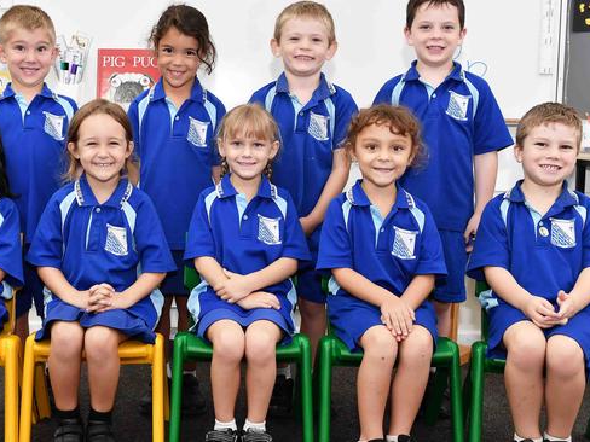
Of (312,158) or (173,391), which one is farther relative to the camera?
(312,158)

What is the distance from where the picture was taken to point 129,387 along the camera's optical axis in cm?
274

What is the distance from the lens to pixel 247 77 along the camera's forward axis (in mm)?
3117

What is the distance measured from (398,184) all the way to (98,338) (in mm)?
950

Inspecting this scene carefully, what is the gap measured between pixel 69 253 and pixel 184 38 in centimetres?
75

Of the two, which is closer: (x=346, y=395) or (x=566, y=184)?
(x=566, y=184)

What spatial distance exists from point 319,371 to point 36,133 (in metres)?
1.09

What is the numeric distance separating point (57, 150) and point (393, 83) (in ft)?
3.47

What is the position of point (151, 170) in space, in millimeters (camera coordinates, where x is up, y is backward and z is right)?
(154, -2350, -439)

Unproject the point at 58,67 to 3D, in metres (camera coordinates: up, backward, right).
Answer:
(0.61, -3.00, -0.93)

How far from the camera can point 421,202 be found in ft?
7.12

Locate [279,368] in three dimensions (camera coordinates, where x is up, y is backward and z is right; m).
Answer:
(-0.48, -2.52, -0.05)

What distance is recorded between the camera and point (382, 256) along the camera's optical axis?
209cm

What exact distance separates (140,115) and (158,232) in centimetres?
46

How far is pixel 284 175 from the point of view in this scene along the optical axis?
237 centimetres

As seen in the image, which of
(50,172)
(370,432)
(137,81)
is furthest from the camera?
(137,81)

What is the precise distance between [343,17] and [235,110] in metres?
1.10

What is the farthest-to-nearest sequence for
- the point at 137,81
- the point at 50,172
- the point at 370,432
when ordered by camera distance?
the point at 137,81 > the point at 50,172 > the point at 370,432

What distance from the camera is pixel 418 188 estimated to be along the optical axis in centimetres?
233

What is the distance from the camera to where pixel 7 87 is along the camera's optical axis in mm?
2324

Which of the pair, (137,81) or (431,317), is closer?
(431,317)

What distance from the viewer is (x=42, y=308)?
7.71ft

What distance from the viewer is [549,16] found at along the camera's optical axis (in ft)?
10.2
